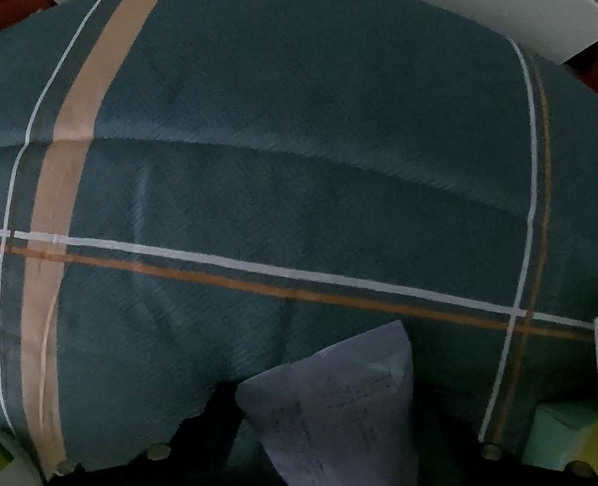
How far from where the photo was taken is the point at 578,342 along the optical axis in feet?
0.359

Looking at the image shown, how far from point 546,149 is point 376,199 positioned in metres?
0.092

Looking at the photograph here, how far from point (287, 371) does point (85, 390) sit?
3.34 inches

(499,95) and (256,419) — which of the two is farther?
(499,95)

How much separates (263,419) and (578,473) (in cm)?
10.1

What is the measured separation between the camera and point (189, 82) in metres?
0.116

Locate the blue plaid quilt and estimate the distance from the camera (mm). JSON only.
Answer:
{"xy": [323, 148], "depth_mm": 114}

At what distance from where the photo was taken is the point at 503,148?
0.384ft

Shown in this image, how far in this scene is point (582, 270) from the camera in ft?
0.370

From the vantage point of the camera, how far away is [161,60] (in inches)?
4.63

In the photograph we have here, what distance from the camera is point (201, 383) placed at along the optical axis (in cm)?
10.5

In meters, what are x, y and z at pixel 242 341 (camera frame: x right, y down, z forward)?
(-0.019, 0.033, 0.107)

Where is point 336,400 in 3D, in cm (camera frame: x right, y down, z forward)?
(1.2, 5.1, 9.9)

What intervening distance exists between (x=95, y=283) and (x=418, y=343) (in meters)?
0.122

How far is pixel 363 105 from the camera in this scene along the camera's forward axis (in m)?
0.117

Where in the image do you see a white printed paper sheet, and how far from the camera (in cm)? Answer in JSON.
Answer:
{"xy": [345, 428], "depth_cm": 9.7}

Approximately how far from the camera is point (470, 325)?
109mm
